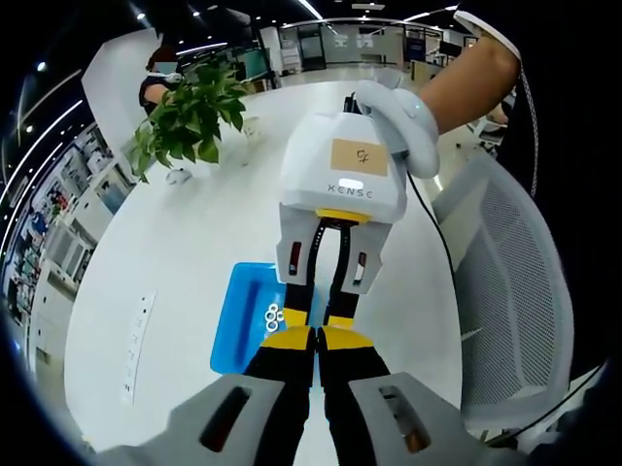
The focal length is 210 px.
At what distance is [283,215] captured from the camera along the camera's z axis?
151mm

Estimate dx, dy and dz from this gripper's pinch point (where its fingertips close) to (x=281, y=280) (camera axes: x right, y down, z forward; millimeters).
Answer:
(-31, -22, 43)

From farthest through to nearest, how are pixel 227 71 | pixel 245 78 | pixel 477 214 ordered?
pixel 245 78
pixel 227 71
pixel 477 214

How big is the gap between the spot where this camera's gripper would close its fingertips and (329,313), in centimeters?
4.3

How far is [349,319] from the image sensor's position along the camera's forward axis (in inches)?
6.14

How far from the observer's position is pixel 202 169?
564 millimetres

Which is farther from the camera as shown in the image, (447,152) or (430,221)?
(447,152)

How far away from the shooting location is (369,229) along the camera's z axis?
0.148 meters

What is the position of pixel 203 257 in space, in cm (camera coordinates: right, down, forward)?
(-23.0, 4.9, 37.6)

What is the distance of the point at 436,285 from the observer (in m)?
0.277

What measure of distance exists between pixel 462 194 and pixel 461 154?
6.691ft

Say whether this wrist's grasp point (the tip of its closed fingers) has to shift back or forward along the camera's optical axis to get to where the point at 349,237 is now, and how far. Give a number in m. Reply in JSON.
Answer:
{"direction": "forward", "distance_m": 0.037}

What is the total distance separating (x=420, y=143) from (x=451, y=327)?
280mm

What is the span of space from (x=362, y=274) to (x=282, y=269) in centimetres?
6.3

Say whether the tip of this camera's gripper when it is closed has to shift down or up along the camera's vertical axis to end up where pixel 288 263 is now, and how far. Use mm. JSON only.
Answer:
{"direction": "up", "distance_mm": 35}

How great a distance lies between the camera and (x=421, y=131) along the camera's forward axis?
80 millimetres

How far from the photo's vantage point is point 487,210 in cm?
26.1

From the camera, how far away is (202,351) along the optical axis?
25.6cm

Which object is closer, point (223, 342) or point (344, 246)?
point (344, 246)

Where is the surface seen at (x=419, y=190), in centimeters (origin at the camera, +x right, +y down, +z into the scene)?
(23.1, -9.6, 40.8)

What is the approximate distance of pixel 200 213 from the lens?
46.5 centimetres

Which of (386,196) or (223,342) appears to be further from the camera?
(223,342)

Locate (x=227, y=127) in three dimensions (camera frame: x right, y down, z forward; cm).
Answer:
(-43.1, -52.3, 84.9)

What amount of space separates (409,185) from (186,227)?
0.545m

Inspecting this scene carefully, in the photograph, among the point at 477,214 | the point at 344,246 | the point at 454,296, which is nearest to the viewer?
the point at 344,246

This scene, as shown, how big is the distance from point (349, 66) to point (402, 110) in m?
6.302

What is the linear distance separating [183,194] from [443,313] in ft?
2.350
